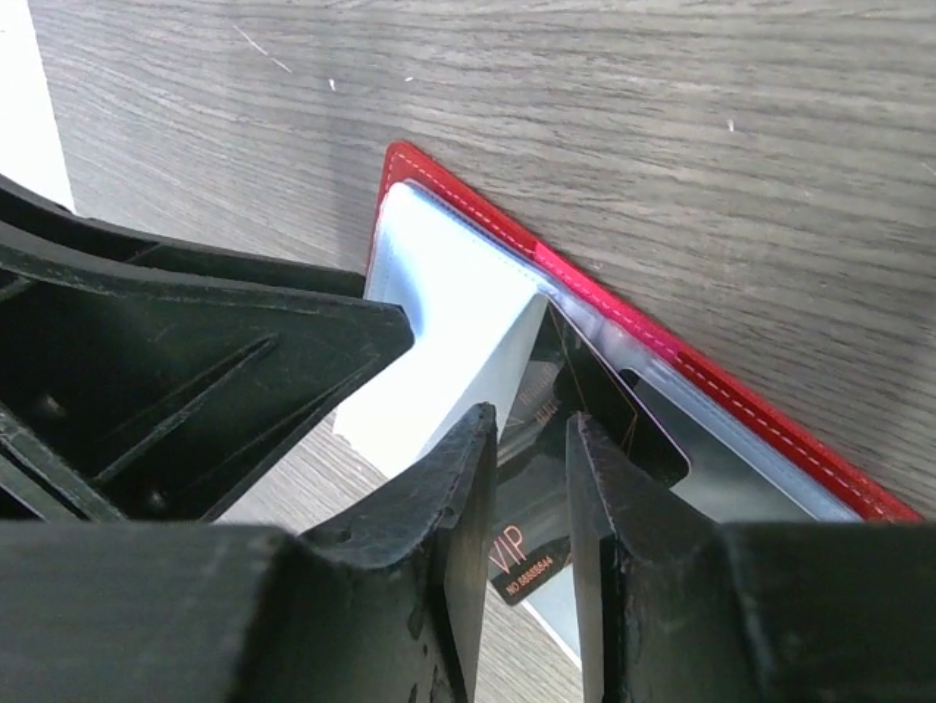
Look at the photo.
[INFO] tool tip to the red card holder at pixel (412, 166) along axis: 7.0 centimetres
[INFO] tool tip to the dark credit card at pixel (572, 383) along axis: 1.1 centimetres
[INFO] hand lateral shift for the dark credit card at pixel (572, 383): right 1.0 centimetres
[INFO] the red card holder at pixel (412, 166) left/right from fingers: left 3.4 centimetres
